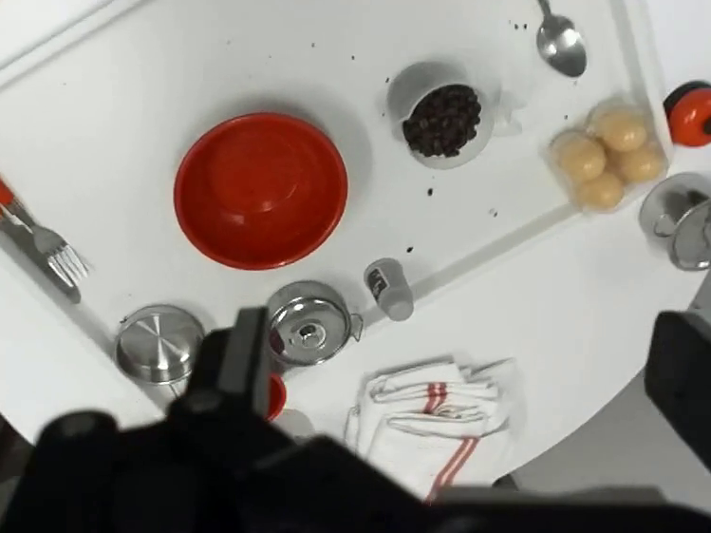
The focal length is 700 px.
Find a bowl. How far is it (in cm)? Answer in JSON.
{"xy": [259, 190], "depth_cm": 70.0}
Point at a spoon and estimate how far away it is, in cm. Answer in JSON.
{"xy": [558, 40], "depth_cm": 68.1}
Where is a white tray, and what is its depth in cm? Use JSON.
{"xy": [275, 24], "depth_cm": 62.5}
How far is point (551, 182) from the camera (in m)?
0.776
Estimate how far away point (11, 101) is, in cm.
61.4
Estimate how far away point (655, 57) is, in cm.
71.3
